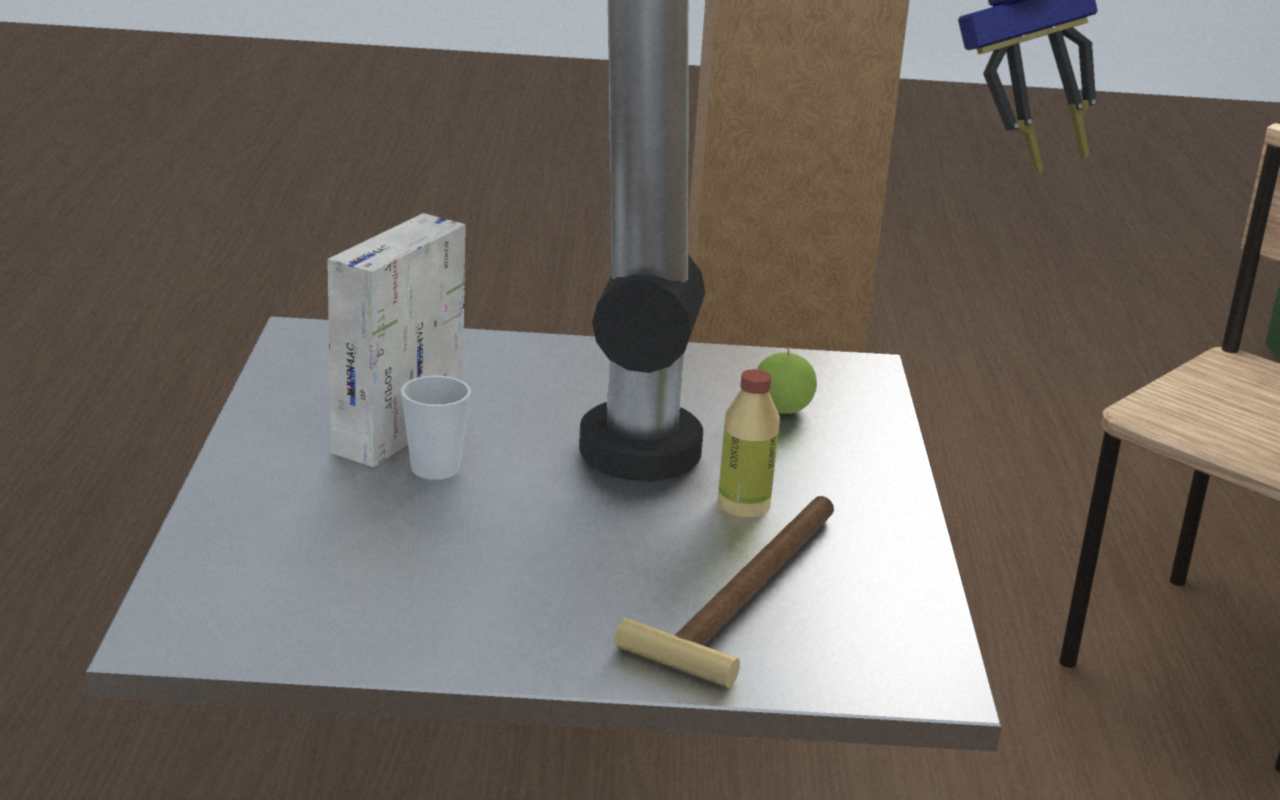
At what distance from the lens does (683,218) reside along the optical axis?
5.799 feet

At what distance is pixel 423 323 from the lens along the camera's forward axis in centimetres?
185.2

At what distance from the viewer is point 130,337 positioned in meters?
3.864

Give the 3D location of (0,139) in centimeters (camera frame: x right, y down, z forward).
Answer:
(-179.9, -73.3, 499.0)

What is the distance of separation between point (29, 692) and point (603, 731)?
0.876m

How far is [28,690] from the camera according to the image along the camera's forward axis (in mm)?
2705

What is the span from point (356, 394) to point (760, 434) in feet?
1.361

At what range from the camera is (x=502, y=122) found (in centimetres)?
540.8

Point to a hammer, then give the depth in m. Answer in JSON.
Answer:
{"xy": [722, 607], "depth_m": 1.595}

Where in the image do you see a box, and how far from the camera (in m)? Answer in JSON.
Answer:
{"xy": [392, 329], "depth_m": 1.802}

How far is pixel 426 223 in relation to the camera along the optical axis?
1.868 meters

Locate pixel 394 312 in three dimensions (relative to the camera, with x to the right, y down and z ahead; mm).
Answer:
(-249, -89, 1797)

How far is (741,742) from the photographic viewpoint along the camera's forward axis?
2694 millimetres

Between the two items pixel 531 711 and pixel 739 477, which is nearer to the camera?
pixel 531 711

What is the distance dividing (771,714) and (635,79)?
0.613 m

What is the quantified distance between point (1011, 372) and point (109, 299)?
2.049 m

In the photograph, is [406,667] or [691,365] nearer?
[406,667]

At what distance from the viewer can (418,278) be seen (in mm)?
1820

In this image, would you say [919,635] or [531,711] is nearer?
[531,711]
